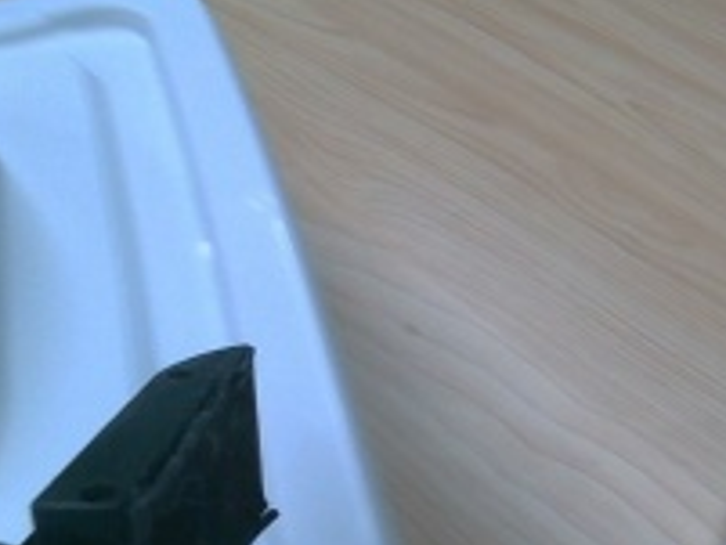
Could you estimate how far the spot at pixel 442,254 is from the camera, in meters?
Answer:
Maybe 0.342 meters.
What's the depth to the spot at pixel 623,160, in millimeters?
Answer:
I'd say 376 millimeters.
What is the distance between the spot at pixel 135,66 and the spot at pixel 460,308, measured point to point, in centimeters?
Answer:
Roughly 14.9 centimeters.
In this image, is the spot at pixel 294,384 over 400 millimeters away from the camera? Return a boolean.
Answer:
False
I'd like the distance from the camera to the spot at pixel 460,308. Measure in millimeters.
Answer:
Somewhere near 320 millimeters.
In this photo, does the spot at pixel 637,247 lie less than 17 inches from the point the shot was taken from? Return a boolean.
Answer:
True
